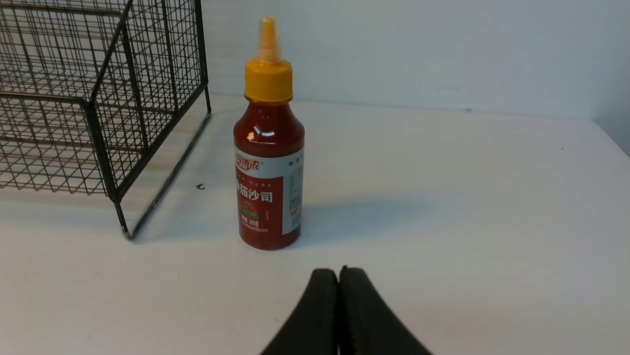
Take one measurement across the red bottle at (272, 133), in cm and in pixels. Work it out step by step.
Real span ≈ 4.9 cm
Edges: (233, 133), (304, 133)
Apparent span = 304 - 233 = 71 px
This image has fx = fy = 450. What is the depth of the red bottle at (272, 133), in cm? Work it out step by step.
Depth = focal length * real span / apparent span = 450 * 4.9 / 71 = 31.1 cm
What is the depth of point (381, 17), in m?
0.516
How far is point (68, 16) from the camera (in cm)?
53.9
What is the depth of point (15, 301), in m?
0.306
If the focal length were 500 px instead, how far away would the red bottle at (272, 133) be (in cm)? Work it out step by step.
Depth = focal length * real span / apparent span = 500 * 4.9 / 71 = 34.5 cm
